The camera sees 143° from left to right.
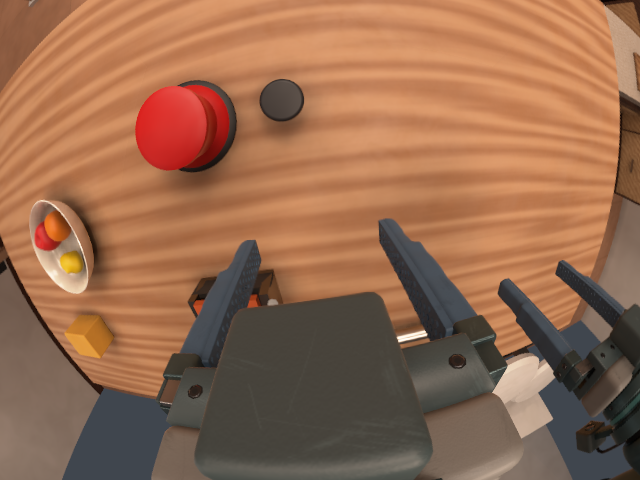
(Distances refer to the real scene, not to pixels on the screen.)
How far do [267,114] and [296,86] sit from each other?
0.04 metres

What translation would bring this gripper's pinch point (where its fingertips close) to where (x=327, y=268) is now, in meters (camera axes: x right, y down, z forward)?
(0.011, 0.037, 0.169)

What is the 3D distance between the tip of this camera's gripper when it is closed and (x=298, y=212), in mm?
140

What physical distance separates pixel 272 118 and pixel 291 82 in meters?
0.04

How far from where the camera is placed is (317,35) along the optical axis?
0.702ft

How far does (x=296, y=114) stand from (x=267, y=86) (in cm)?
4.1

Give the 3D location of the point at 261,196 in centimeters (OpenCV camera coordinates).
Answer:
(-6.9, -5.1, 29.2)

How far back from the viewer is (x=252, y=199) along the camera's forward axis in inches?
11.55

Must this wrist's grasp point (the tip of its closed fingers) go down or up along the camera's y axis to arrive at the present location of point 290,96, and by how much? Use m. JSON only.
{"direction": "up", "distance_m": 0.137}

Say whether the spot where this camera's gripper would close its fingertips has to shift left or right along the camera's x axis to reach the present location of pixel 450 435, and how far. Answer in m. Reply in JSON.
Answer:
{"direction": "right", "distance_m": 0.027}

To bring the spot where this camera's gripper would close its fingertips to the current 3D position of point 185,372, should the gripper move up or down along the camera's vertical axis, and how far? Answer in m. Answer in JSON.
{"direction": "down", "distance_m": 0.038}

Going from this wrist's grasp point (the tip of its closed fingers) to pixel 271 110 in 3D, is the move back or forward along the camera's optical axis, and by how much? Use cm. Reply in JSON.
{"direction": "forward", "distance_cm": 5.4}

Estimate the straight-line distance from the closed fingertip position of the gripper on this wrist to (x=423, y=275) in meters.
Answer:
0.08

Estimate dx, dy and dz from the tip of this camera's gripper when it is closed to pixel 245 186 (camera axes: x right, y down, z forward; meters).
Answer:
(-0.086, -0.063, 0.117)

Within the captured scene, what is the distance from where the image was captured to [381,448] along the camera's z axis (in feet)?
0.07

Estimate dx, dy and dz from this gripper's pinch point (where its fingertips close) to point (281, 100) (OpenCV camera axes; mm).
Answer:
(-36, -134, 50)

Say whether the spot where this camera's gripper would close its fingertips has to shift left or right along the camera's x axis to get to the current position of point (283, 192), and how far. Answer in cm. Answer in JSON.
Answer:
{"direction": "left", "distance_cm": 4.1}

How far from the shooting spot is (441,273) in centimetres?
10.1

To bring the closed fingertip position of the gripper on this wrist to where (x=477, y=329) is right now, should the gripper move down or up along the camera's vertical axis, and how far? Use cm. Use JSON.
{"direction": "down", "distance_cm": 2.8}

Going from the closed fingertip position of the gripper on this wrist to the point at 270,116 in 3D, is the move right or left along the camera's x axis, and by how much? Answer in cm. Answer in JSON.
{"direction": "left", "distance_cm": 4.7}
